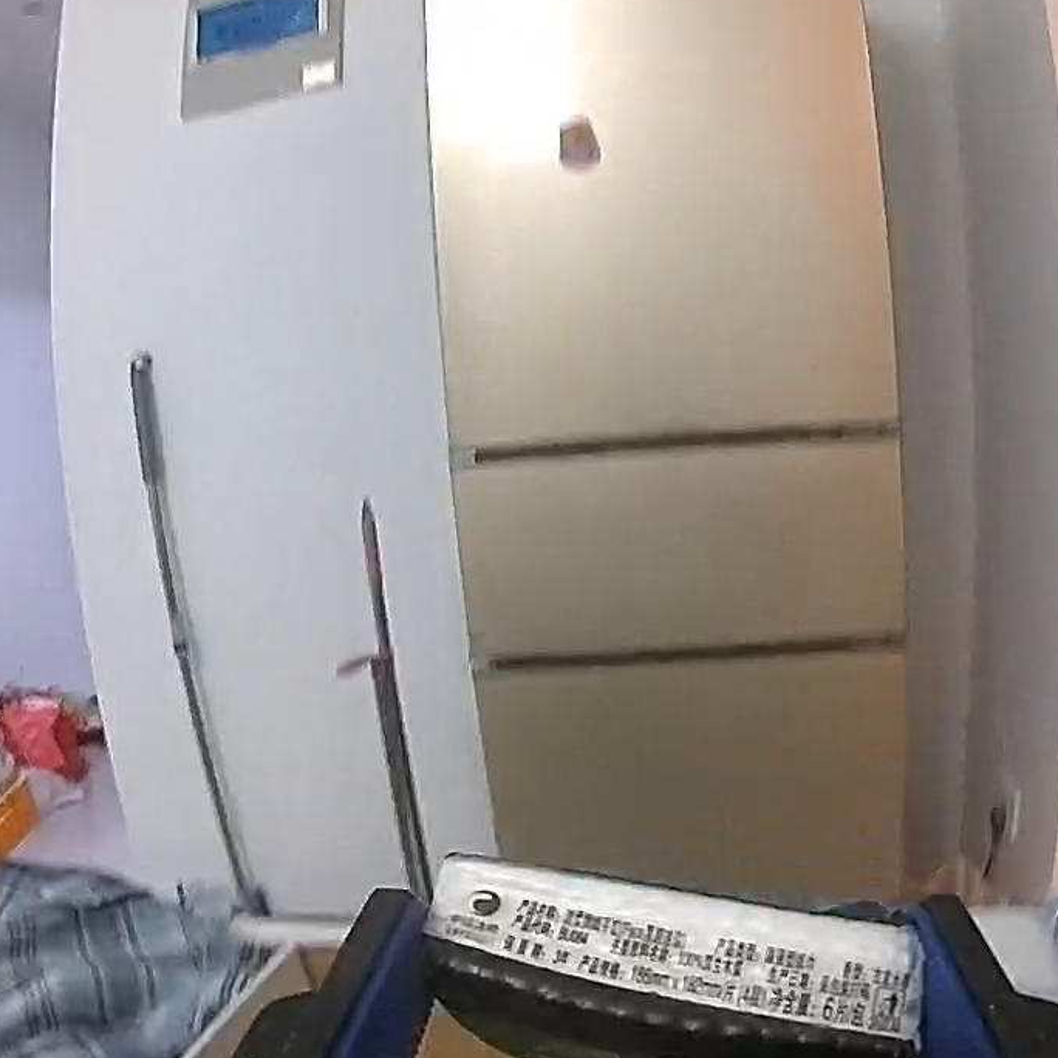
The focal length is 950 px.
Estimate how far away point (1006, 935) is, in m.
0.477
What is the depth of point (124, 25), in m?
1.348
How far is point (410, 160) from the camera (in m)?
1.445
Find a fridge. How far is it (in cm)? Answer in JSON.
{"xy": [662, 254], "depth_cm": 100.8}
